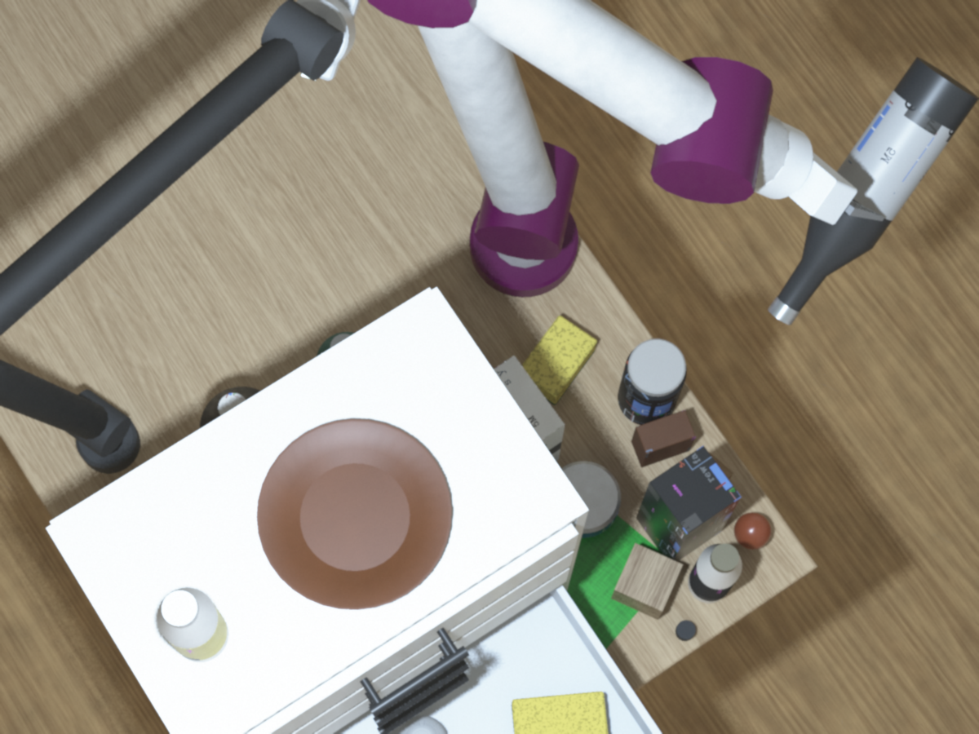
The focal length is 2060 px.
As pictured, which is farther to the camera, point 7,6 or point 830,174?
point 7,6

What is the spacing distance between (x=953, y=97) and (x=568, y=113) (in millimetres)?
1511

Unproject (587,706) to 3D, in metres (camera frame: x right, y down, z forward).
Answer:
(0.105, 0.363, 2.196)

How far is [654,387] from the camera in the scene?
2292mm

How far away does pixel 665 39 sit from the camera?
356.1cm

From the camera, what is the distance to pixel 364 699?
2048mm

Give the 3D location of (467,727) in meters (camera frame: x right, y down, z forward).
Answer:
(-0.023, 0.389, 2.222)

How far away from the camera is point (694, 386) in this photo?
3.388 m

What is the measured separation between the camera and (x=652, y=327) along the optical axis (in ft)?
11.206

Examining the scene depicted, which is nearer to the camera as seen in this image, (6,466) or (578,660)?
(578,660)

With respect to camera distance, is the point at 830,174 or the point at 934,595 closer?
the point at 830,174

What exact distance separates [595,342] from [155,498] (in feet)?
2.206

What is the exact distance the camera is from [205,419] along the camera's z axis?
7.116ft

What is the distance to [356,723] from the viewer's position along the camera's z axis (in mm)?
2221

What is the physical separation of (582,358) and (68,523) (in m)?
0.718

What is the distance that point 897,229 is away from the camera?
346.8 cm

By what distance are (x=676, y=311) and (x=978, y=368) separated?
507mm
